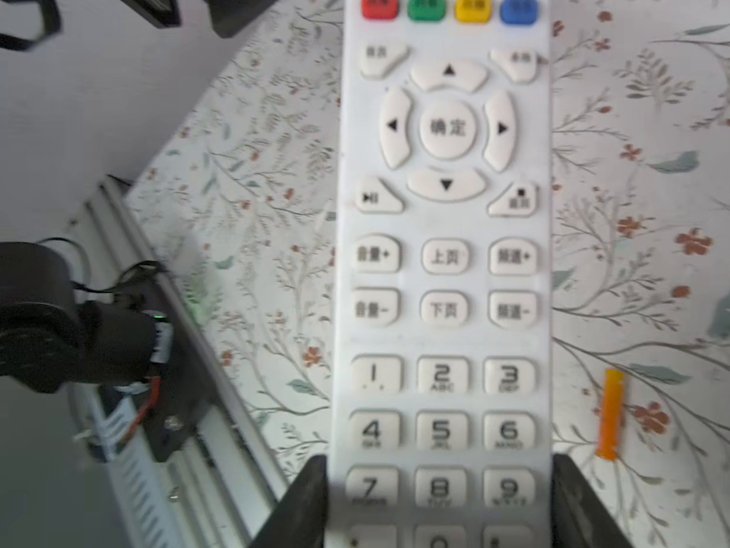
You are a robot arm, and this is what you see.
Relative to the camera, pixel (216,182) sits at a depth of 47.7 cm.
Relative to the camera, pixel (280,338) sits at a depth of 35.2 cm.
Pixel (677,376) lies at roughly 18.7 cm from the camera.
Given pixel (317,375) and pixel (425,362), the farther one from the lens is pixel (317,375).
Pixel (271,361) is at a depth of 35.0 cm.
